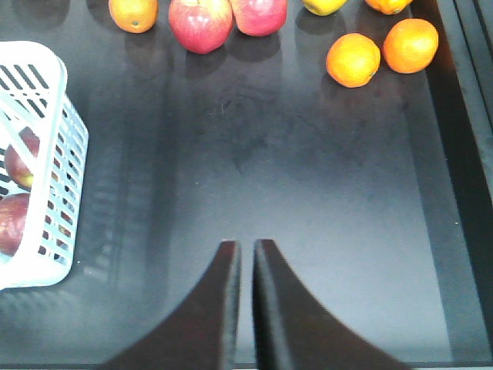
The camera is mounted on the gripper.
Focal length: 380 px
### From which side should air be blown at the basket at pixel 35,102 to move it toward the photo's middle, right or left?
left

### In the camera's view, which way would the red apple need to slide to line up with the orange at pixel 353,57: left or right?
right

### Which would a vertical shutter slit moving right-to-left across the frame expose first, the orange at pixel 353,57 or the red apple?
the orange

